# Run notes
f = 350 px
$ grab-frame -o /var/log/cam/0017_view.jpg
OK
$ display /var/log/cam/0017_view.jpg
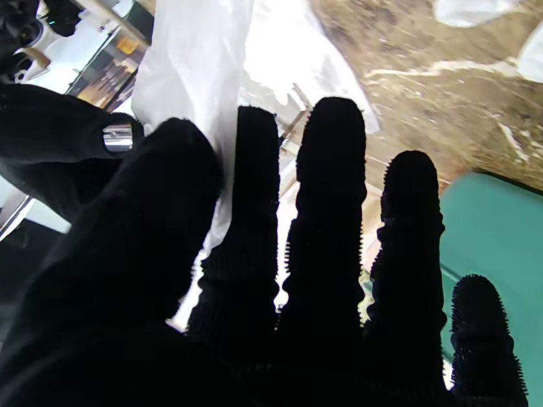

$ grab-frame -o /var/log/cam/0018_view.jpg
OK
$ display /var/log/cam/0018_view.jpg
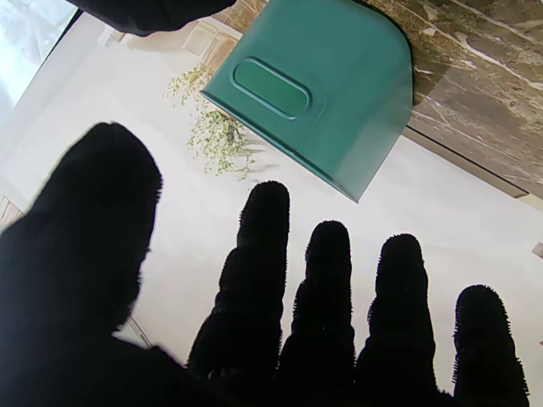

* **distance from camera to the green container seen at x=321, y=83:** 29.7 cm
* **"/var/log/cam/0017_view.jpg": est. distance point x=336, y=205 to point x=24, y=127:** 17.7 cm
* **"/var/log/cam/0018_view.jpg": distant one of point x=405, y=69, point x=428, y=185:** point x=428, y=185
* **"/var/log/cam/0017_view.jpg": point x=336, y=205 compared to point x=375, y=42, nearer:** point x=336, y=205
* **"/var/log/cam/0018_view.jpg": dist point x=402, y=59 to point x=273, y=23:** 12.3 cm
